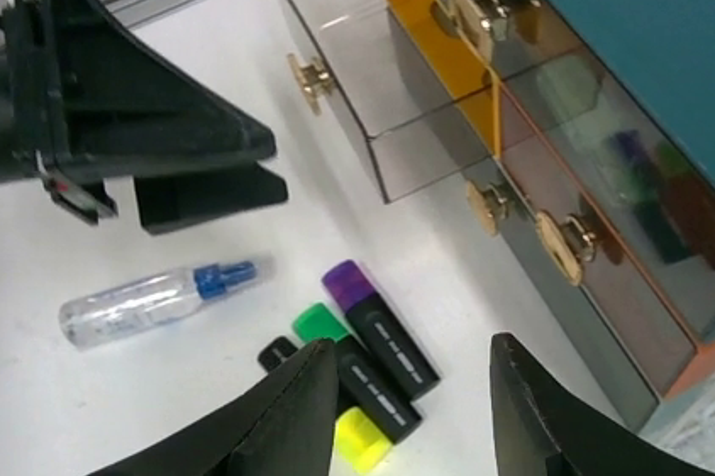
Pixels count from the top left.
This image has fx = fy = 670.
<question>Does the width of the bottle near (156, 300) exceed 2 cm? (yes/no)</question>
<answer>yes</answer>
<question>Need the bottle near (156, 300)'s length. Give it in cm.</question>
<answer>12.9 cm</answer>
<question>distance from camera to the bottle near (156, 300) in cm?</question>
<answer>44.2 cm</answer>
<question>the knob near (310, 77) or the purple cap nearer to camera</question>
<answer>the knob</answer>
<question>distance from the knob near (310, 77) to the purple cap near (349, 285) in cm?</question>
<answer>13.6 cm</answer>
